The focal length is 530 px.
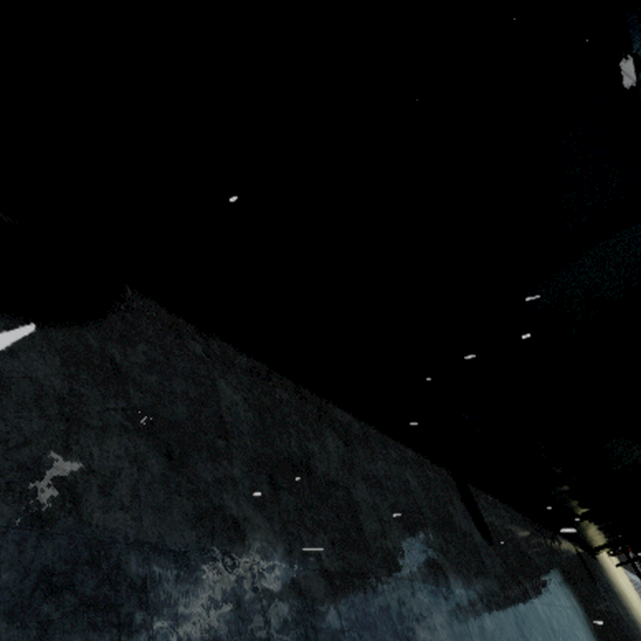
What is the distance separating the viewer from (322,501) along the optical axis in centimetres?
625

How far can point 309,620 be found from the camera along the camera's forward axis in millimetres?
4688

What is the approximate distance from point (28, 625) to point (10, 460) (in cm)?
100

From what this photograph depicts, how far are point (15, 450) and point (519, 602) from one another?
36.3 feet

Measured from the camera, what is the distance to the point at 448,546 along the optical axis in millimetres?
9160

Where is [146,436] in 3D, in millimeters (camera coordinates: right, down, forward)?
(-1492, 1020, 4272)

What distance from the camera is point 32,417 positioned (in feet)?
11.2

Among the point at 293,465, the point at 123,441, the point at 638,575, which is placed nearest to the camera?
the point at 123,441

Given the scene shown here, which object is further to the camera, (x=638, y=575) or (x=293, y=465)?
(x=638, y=575)

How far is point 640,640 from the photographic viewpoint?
2316 cm

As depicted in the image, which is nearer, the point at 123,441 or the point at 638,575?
the point at 123,441

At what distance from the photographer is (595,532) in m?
23.3

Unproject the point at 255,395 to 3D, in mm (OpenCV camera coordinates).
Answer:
(-823, 974, 6348)

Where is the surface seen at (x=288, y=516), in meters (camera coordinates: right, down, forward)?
(-0.36, 2.12, 5.41)

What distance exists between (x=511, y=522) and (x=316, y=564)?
11050 millimetres

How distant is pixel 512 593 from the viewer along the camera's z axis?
1083 centimetres

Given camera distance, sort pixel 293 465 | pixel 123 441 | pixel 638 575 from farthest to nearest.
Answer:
1. pixel 638 575
2. pixel 293 465
3. pixel 123 441

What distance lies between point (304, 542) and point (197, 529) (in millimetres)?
1635

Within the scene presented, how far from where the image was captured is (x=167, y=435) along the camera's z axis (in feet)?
14.8

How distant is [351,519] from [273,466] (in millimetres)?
1554

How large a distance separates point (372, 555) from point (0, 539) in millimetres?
4858

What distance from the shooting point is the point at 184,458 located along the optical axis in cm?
453
